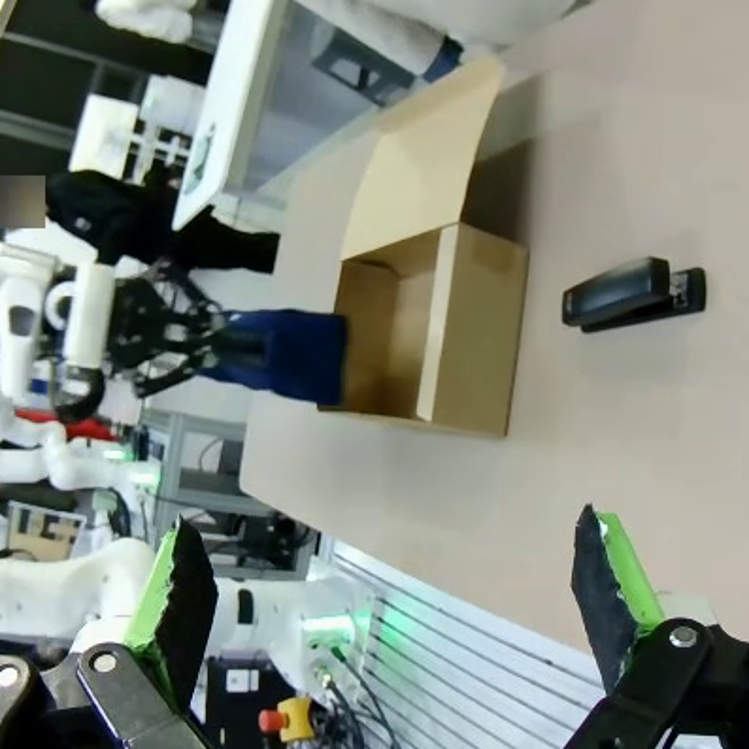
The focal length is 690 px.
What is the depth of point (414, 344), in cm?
79.5
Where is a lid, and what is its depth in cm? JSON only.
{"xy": [423, 159], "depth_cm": 71.6}
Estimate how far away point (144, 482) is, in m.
2.35
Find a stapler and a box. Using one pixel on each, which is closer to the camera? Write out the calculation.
Stapler: at (640, 291), depth ≈ 45.2 cm
Box: at (410, 282), depth ≈ 83.2 cm
Depths: 45.2 < 83.2
Closer to the camera: stapler
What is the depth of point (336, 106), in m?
3.64
